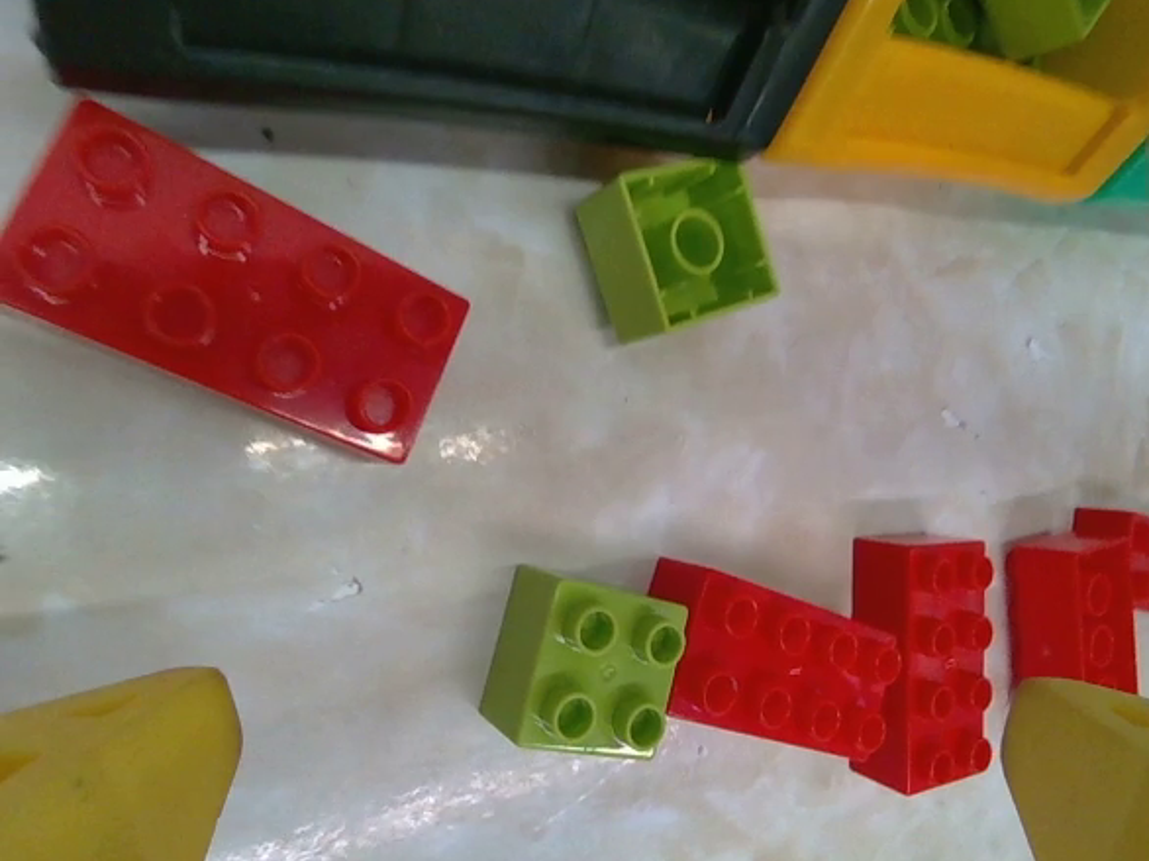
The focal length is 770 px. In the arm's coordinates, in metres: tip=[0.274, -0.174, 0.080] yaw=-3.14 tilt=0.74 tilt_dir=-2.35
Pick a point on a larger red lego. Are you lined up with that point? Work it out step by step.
Larger red lego: pixel (138, 248)
Where the gripper would land if lowered straight down: (432, 619)
Offset right in the image ≈ -0.052 m
Offset up in the image ≈ 0.061 m
Image right, in the arm's axes = (cos(yaw), sin(yaw)) = (cos(-3.14), sin(-3.14)) = (-1.000, -0.002)
Image up, in the arm's axes = (-sin(yaw), cos(yaw)) = (0.002, -1.000)
Move = offset right × image right + offset up × image up = -0.052 × (-1.000, -0.002) + 0.061 × (0.002, -1.000) = (0.052, -0.061) m
New position = tip + move = (0.274, -0.174) + (0.052, -0.061) = (0.326, -0.235) m
Length of the move = √(0.052² + (-0.061)²) = 0.080 m
Lined up (within 0.02 m)? 0.080 ≥ 0.02, so no
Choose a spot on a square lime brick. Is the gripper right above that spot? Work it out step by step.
Square lime brick: pixel (581, 671)
Where the gripper would land if lowered straight down: (432, 619)
Offset right in the image ≈ 0.023 m
Offset up in the image ≈ -0.009 m
Image right, in the arm's axes = (cos(yaw), sin(yaw)) = (cos(-3.14), sin(-3.14)) = (-1.000, -0.002)
Image up, in the arm's axes = (-sin(yaw), cos(yaw)) = (0.002, -1.000)
Move = offset right × image right + offset up × image up = 0.023 × (-1.000, -0.002) + (-0.009) × (0.002, -1.000) = (-0.023, 0.009) m
New position = tip + move = (0.274, -0.174) + (-0.023, 0.009) = (0.251, -0.165) m
Length of the move = √((-0.023)² + 0.009²) = 0.025 m
Lined up (within 0.02 m)? 0.025 ≥ 0.02, so no
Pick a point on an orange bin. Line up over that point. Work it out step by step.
Orange bin: pixel (887, 102)
Where the gripper would land if lowered straight down: (432, 619)
Offset right in the image ≈ 0.079 m
Offset up in the image ≈ 0.106 m
Image right, in the arm's axes = (cos(yaw), sin(yaw)) = (cos(-3.14), sin(-3.14)) = (-1.000, -0.002)
Image up, in the arm's axes = (-sin(yaw), cos(yaw)) = (0.002, -1.000)
Move = offset right × image right + offset up × image up = 0.079 × (-1.000, -0.002) + 0.106 × (0.002, -1.000) = (-0.079, -0.106) m
New position = tip + move = (0.274, -0.174) + (-0.079, -0.106) = (0.195, -0.280) m
Length of the move = √((-0.079)² + (-0.106)²) = 0.132 m
Lined up before moving (within 0.02 m)? 0.132 ≥ 0.02, so no
